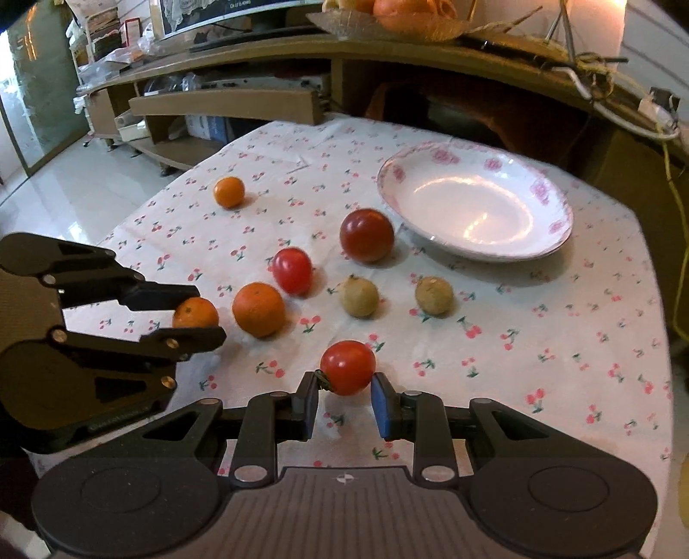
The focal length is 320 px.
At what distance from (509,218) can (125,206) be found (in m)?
1.079

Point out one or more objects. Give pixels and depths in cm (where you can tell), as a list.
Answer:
- small orange (230, 192): 28.7 cm
- small red tomato (348, 372): 13.9 cm
- cherry-print tablecloth (538, 344): 18.9 cm
- empty white floral bowl (476, 207): 27.3 cm
- dark red tomato (367, 235): 22.4 cm
- tiled floor (64, 184)

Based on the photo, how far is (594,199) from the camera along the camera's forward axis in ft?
0.961

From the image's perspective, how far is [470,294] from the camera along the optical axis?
0.722ft

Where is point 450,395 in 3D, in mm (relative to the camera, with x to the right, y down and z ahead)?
(61, 54, 175)

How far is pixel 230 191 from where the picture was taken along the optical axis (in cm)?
28.7

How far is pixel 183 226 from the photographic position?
28.8 cm

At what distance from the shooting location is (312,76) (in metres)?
0.414

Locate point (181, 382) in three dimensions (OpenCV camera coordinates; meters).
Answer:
(-0.110, 0.053, 0.186)

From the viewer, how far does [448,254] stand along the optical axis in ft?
0.807

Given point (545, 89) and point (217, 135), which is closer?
point (545, 89)

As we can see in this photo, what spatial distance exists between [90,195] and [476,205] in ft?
4.609

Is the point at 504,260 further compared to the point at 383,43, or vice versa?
the point at 383,43

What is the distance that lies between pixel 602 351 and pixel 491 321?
9.5 cm

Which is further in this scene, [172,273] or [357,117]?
[357,117]

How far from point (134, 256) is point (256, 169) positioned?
0.572 ft

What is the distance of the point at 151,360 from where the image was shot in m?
0.124

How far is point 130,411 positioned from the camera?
3.98 inches
